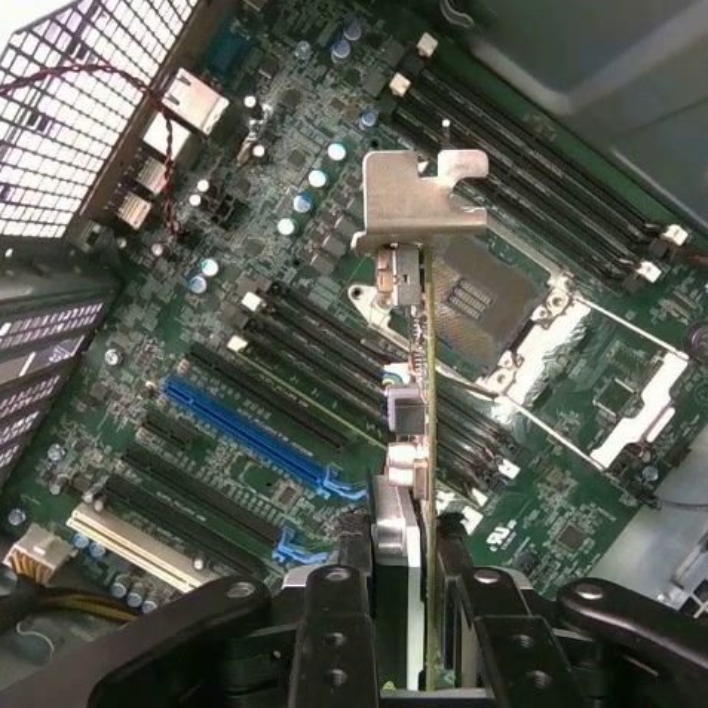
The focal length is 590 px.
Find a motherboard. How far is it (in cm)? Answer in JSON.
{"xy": [220, 419], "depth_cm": 28.8}
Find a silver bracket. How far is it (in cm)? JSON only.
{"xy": [423, 218], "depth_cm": 12.8}
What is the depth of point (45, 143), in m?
0.19
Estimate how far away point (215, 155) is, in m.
0.27
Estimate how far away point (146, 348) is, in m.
0.29
